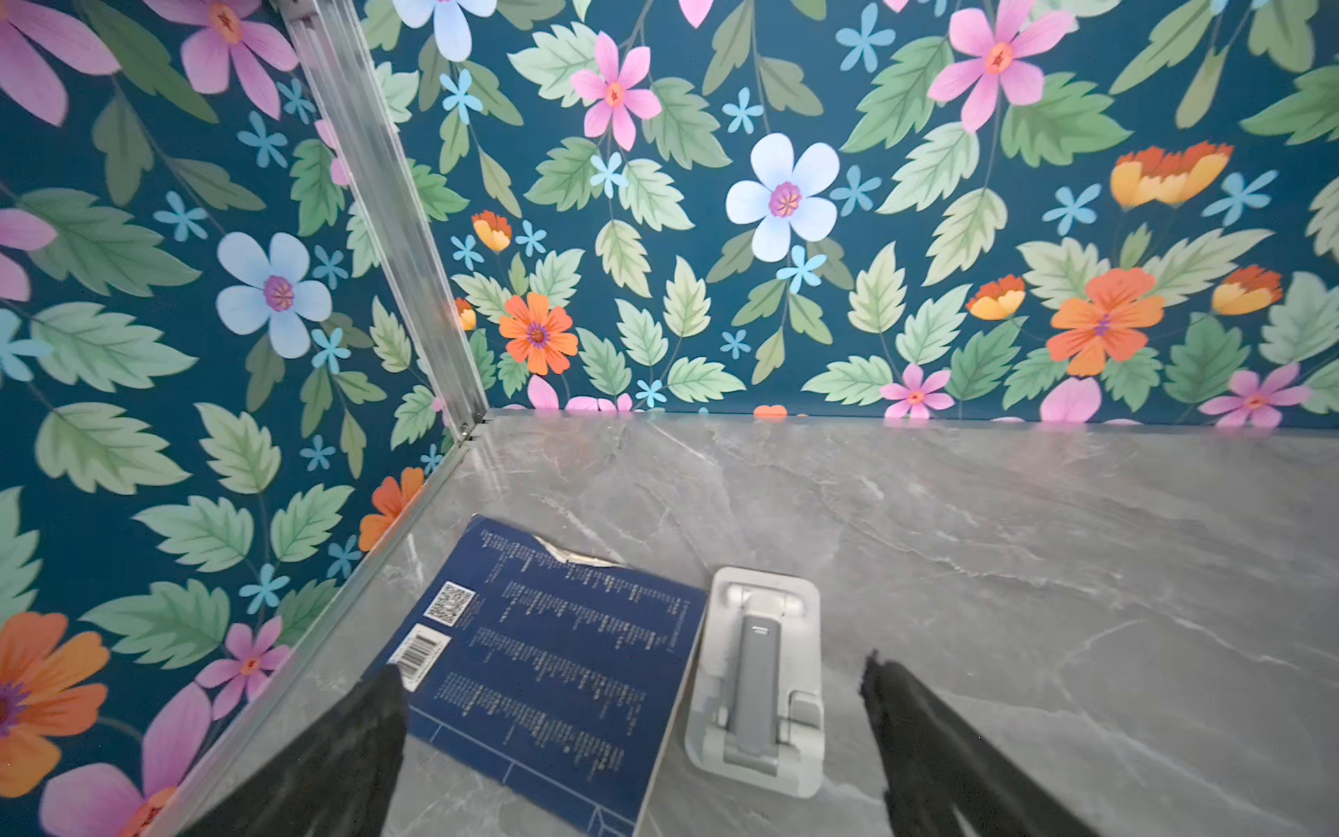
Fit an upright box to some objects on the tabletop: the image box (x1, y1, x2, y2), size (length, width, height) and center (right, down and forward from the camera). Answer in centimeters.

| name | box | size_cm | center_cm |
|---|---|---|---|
| white gray phone stand | [685, 567, 824, 798] | [10.7, 6.5, 2.7] | [4.9, 12.7, 25.8] |

